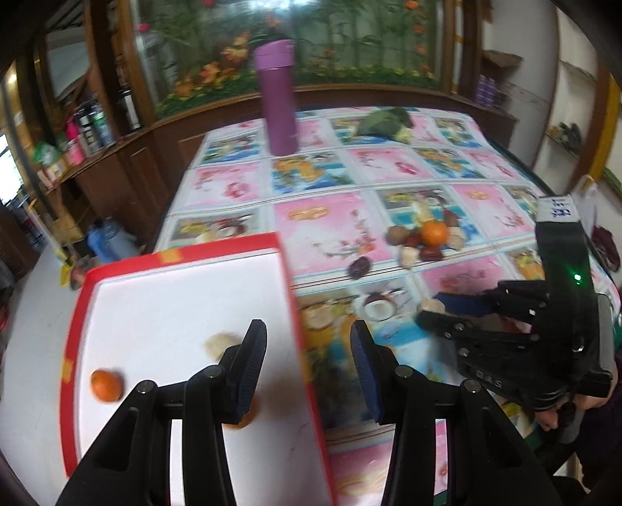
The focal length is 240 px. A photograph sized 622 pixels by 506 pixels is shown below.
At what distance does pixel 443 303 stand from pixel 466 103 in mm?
1550

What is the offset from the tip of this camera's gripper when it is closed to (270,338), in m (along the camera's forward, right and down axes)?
(0.068, -0.032, 0.029)

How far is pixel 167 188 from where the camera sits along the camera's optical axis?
127.9 centimetres

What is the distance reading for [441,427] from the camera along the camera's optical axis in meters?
0.136

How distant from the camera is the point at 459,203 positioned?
1.004 ft

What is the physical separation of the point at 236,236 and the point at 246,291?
0.302 feet

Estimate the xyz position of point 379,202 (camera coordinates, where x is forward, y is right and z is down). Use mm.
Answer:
(313, 98, -84)

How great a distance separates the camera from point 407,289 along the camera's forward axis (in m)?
0.225

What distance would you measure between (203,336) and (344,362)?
0.127 meters

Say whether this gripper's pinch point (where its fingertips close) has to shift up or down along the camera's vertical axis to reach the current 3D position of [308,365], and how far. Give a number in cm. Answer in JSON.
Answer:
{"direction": "down", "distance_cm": 5.0}

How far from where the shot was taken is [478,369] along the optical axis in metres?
0.109

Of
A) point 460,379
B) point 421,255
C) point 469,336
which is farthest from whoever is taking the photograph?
point 421,255

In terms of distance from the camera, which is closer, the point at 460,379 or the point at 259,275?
the point at 460,379

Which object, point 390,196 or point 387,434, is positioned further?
point 390,196

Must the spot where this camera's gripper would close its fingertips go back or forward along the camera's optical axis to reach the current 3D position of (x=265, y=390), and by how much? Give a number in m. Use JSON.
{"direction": "forward", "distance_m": 0.038}

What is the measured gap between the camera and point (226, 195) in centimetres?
34.7

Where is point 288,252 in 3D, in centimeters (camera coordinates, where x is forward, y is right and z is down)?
(26.7, -2.2, -1.2)

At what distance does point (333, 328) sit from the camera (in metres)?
0.207

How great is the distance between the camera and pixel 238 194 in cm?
34.9

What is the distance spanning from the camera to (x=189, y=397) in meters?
0.061

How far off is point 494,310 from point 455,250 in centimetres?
11.5

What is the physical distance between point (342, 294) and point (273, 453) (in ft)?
0.512

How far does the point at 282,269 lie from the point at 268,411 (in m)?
0.137

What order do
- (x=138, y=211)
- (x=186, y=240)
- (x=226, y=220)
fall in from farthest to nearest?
1. (x=138, y=211)
2. (x=226, y=220)
3. (x=186, y=240)

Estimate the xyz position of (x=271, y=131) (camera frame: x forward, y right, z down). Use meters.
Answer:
(0.388, -0.068, -0.241)

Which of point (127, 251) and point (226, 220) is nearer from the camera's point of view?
point (226, 220)

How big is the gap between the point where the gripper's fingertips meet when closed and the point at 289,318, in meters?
0.083
